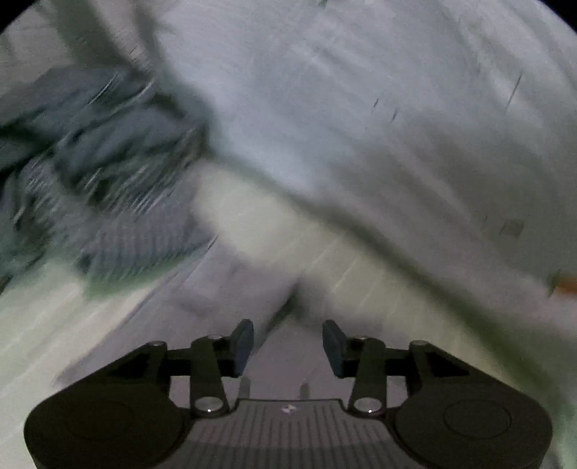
Query: Need the camera-distance difference: the large white garment at (361, 108) minus the surface at (67, 158). I need it in metres. No need to be exact.
Result: 0.09
Query: The crumpled blue-grey garment at (108, 162) vs the surface at (377, 264), which is nearer the lens?
Result: crumpled blue-grey garment at (108, 162)
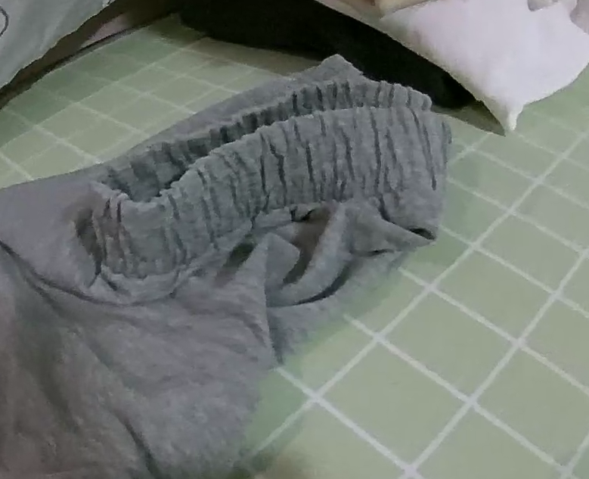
Query: Need the camera-distance difference: the surface at (145, 141) minus the grey soft cotton trousers at (113, 318). I need it in metres. No need to be exact.
Result: 0.13
Query: The surface at (519, 14) vs the waistband at (279, 151), which is nearer the lens?
Result: waistband at (279, 151)
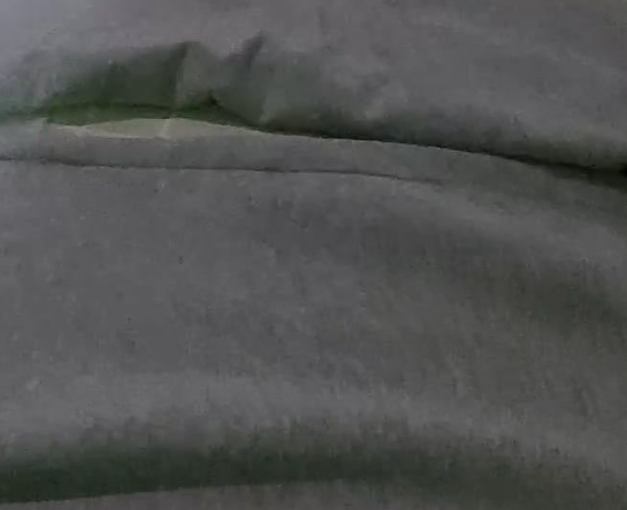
Query: Need the camera-distance difference: the surface at (325, 257) minus the surface at (99, 509). I need it in metres. No need to be exact.
Result: 0.05
Query: The surface at (95, 166) vs the garment at (306, 298), which is nearer the lens?
Result: garment at (306, 298)
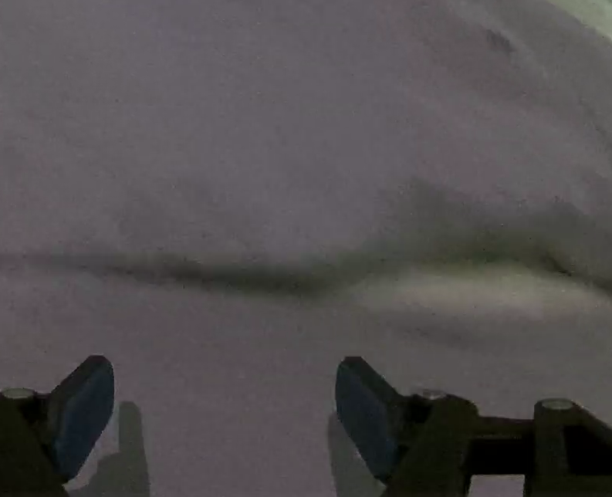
Query: Need the camera-distance difference: the surface at (335, 236) minus the surface at (82, 329). I need it in metres. No need to be exact.
Result: 0.04
Query: The surface at (509, 366) vs the surface at (143, 327), which is nearer the lens?
Result: surface at (143, 327)
